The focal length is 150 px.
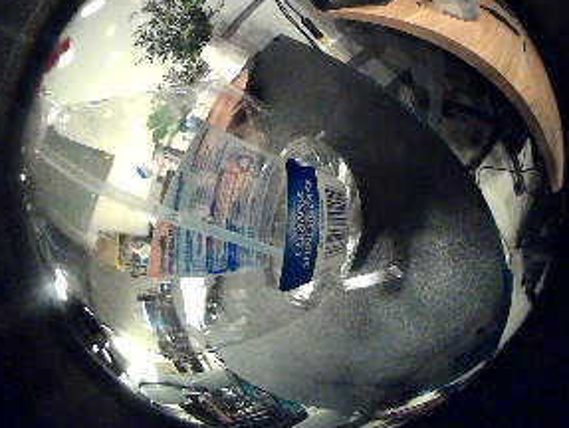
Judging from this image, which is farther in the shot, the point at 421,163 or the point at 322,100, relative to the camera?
the point at 322,100

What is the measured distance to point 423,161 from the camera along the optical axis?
0.246 feet

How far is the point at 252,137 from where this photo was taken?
3.8 cm

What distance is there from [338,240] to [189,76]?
1.687 feet

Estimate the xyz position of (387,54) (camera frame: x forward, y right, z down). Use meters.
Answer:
(0.331, 0.511, -0.739)

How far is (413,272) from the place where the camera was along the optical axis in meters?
0.080

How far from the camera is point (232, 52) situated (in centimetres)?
23.0

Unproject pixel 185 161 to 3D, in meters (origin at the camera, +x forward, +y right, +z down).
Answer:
(0.025, -0.020, -0.009)

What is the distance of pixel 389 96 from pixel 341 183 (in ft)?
0.349

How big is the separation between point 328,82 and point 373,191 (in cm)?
14.9

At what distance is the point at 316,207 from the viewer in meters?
0.054

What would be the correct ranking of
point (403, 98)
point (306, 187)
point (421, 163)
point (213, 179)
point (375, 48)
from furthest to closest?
point (403, 98)
point (375, 48)
point (421, 163)
point (306, 187)
point (213, 179)

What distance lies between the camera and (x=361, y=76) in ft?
0.332

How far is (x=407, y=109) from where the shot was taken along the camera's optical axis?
0.077 m

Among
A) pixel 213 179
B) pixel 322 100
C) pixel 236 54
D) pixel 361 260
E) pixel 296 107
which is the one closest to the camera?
pixel 213 179

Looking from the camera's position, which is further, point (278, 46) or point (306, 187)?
point (278, 46)

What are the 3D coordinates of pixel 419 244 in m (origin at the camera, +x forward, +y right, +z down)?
(0.079, 0.089, 0.027)

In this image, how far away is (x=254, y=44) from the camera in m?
0.315

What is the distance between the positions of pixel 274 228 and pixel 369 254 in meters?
0.095

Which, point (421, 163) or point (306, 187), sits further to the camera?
point (421, 163)

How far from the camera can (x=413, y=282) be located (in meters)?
0.079

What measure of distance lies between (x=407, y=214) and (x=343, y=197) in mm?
56

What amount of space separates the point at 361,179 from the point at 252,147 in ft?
0.334
